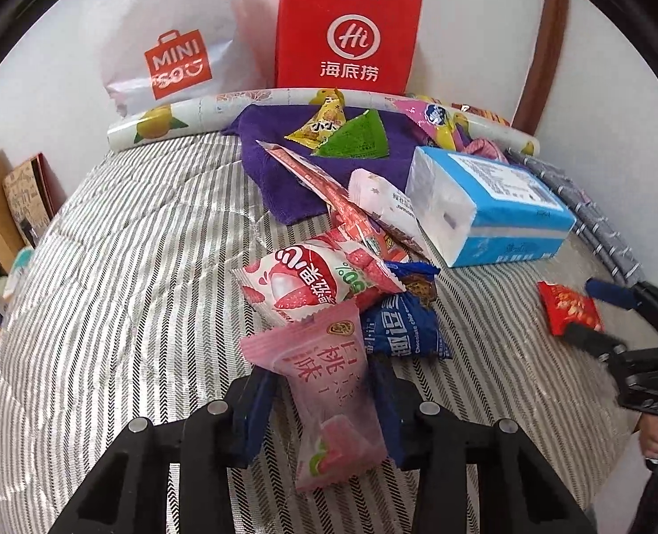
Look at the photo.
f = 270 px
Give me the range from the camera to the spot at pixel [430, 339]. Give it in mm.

125 millimeters

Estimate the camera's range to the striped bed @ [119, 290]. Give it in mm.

140 millimeters

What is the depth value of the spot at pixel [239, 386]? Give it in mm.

82 millimeters

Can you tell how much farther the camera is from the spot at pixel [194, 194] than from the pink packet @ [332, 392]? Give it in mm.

127 millimeters

